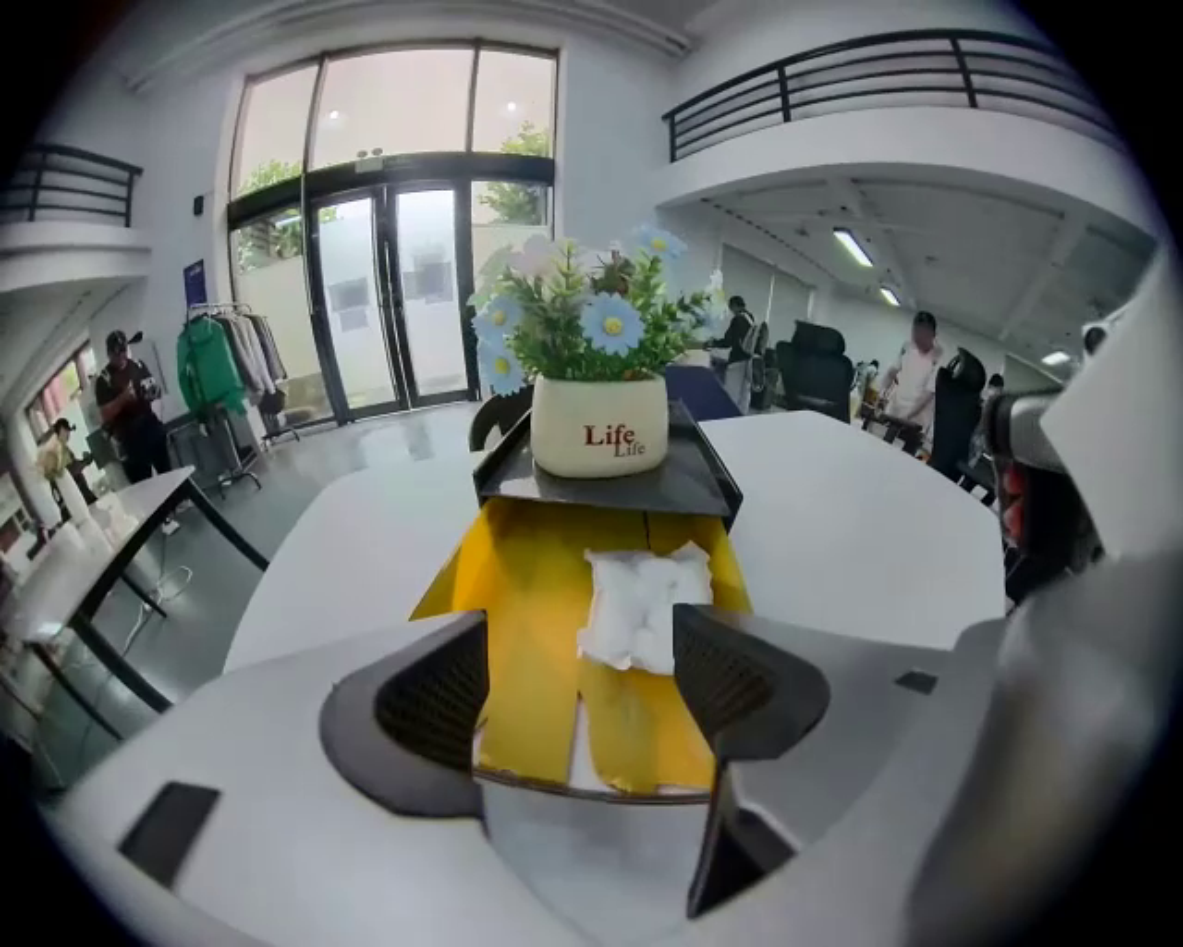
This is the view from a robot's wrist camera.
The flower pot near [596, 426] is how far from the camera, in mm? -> 202 millimeters
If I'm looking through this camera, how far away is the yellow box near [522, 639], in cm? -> 17.0 centimeters
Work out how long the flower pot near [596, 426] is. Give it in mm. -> 112 millimeters
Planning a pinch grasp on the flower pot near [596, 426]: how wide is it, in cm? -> 7.4 centimeters
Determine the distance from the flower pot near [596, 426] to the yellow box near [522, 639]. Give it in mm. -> 159 millimeters
